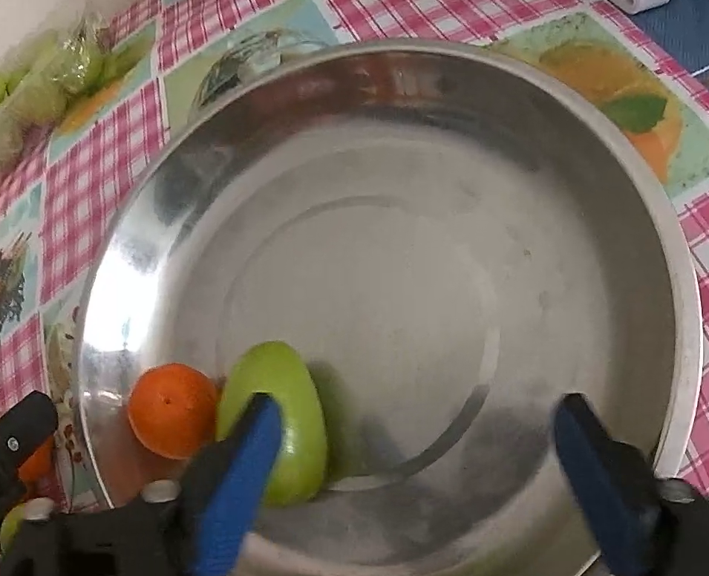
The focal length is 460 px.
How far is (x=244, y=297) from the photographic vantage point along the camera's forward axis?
190mm

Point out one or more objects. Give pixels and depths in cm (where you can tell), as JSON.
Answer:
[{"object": "steel bowl", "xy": [491, 128], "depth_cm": 16.4}, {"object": "green fruit", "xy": [291, 410]}]

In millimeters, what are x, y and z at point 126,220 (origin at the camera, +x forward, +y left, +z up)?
(190, 106, 30)

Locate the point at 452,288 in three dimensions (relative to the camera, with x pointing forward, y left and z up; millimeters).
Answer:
(162, -35, 0)

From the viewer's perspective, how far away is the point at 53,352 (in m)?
0.23

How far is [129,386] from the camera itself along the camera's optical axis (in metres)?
0.18

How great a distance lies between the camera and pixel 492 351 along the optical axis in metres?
0.15

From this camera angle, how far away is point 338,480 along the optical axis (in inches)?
5.96

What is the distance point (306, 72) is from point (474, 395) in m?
0.15

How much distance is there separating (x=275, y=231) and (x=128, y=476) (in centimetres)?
12.2

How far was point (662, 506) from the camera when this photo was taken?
0.193ft

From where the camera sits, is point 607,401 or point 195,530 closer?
point 195,530

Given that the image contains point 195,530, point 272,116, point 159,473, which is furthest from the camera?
point 272,116

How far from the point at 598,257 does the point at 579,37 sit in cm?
12.6

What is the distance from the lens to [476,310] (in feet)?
0.51

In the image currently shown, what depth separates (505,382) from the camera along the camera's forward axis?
0.14 m

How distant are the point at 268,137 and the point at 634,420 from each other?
186 millimetres

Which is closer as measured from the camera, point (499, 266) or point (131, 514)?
point (131, 514)
